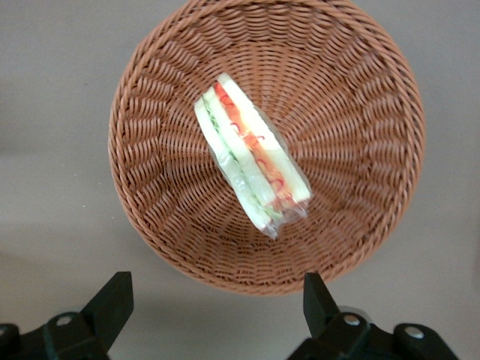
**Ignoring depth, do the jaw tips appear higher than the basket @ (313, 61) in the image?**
no

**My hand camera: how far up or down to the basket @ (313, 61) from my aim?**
6.0 inches up

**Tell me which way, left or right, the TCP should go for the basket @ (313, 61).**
right

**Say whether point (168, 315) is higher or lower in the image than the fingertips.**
lower

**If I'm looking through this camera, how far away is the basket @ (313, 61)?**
11.4 inches

